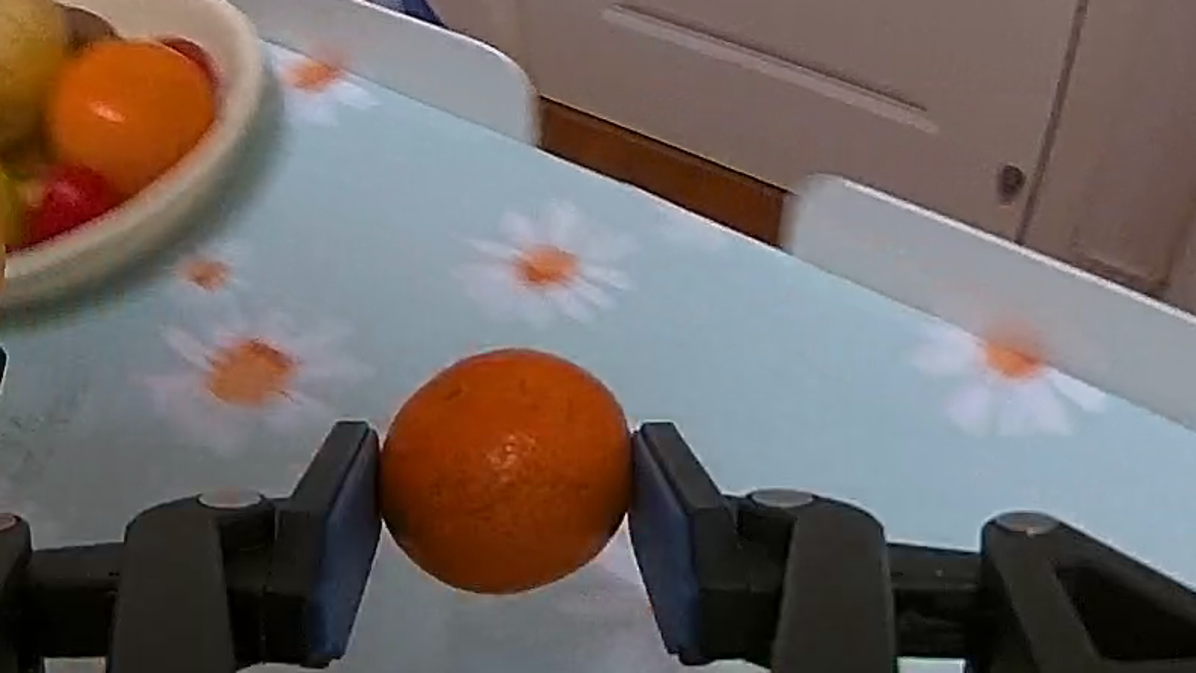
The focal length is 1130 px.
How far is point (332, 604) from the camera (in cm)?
9.9
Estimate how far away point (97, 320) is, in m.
0.364
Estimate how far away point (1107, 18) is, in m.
1.078
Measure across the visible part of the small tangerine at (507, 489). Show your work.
Real size ≈ 3.1 cm
Endpoints: (507, 349), (507, 595)
Apparent size = 595 - 349 = 246 px
